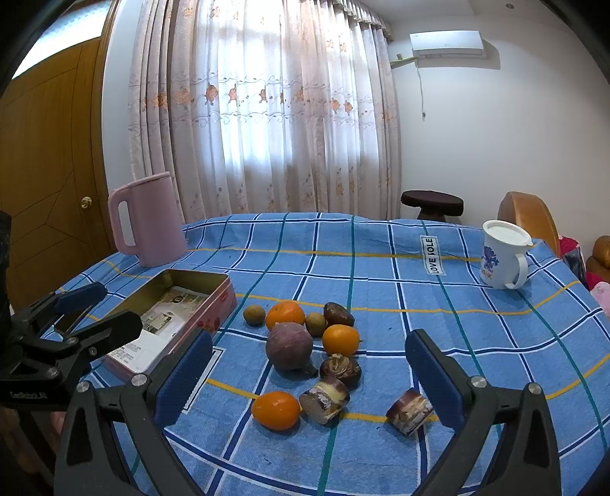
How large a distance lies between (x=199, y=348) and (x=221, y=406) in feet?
0.45

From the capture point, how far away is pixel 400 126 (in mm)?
2103

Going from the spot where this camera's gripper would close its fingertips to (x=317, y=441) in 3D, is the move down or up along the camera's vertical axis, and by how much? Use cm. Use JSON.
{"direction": "down", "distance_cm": 10.9}

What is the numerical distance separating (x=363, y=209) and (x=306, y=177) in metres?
0.84

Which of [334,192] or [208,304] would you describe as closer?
[208,304]

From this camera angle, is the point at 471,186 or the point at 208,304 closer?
the point at 208,304

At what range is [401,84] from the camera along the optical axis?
1856mm

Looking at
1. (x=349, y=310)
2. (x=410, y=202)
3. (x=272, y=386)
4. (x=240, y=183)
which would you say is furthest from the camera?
(x=410, y=202)

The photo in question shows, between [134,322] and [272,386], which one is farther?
[272,386]

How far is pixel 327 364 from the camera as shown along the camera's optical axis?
21.0 centimetres

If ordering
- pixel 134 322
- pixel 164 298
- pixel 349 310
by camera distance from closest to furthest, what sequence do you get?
pixel 134 322
pixel 349 310
pixel 164 298

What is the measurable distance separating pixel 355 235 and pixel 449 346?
290mm

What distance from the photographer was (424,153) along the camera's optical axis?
6.801 ft

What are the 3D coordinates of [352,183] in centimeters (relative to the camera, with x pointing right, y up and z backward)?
(37.8, 66.5, -186.4)

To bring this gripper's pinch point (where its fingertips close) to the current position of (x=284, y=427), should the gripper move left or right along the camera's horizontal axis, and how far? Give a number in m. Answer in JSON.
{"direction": "left", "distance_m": 0.020}

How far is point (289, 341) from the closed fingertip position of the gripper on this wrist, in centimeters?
8.7

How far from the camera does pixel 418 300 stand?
310 mm

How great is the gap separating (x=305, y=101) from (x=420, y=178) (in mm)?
1569

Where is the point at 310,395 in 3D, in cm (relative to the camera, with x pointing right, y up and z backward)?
(0.3, -10.6, -16.6)

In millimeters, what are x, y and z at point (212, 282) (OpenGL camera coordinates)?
(-148, -30, -343)

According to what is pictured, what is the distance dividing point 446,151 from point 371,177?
3.013 feet

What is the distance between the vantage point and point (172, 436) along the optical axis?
143 millimetres

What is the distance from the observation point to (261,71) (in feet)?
3.48

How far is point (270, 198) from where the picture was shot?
1389mm

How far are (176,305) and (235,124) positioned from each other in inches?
44.98

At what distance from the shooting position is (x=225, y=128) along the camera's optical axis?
105.5 centimetres

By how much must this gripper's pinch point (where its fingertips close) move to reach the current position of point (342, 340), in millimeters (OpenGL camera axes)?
(34, -43, -99)
